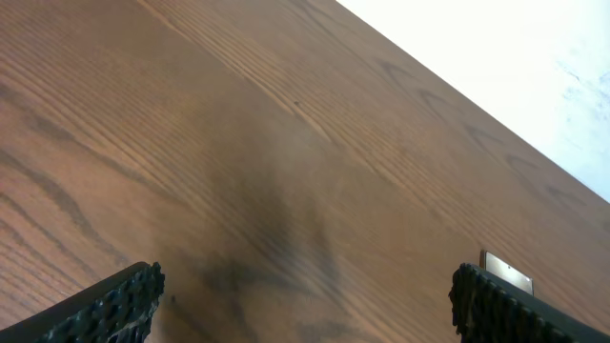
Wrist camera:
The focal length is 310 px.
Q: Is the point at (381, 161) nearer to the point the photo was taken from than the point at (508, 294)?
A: no
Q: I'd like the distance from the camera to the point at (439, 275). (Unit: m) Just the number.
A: 0.362
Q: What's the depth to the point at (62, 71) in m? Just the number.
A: 0.302
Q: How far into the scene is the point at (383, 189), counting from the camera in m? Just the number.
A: 0.399
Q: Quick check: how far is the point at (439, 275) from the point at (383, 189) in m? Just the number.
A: 0.121
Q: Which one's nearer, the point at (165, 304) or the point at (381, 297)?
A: point at (165, 304)
